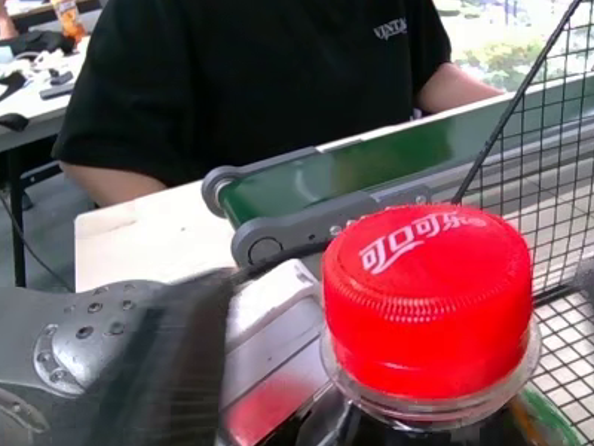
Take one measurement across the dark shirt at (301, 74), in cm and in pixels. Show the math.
Actual size ≈ 45.3 cm
Opposite edges: (103, 15), (413, 108)
Size in pixels = √((413 - 103)² + (108 - 15)²) = 324 px
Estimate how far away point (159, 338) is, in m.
0.074
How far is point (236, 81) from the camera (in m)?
0.737
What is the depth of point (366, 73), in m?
0.823
